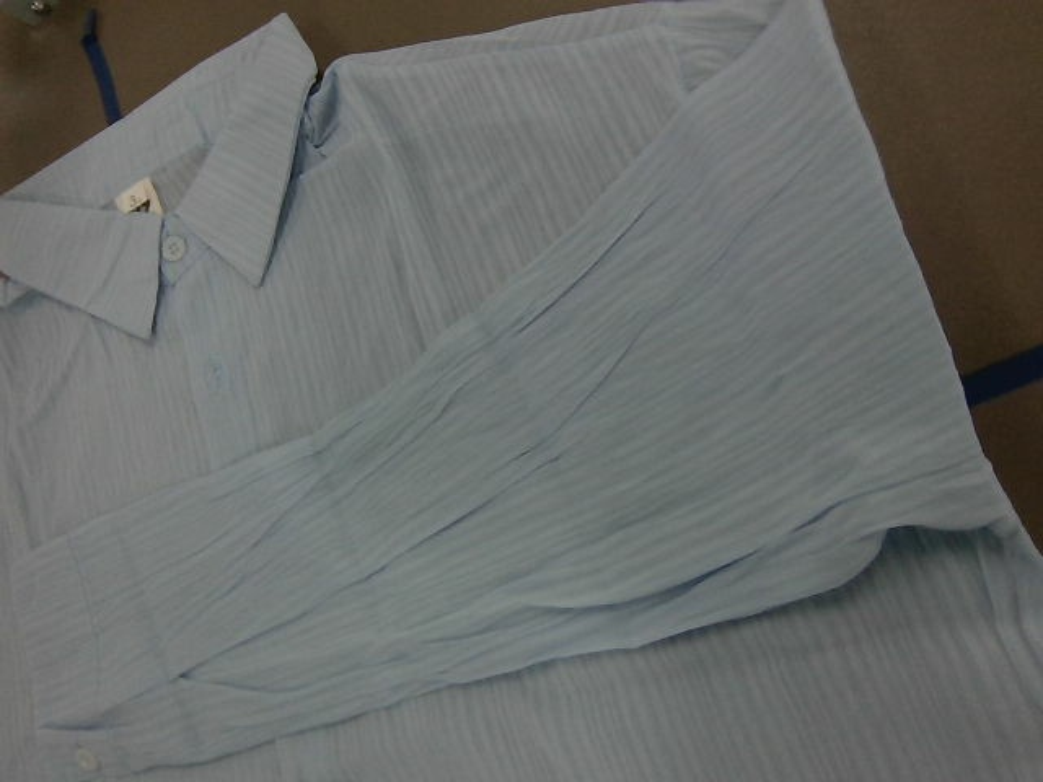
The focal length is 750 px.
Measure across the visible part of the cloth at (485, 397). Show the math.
Real span ≈ 26.1 cm
Edges: (414, 49), (539, 660)
Span in pixels = sqrt((539 - 414)^2 + (660 - 49)^2) = 624 px
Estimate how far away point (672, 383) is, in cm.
27.2
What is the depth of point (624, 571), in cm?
26.9
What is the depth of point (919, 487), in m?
0.224
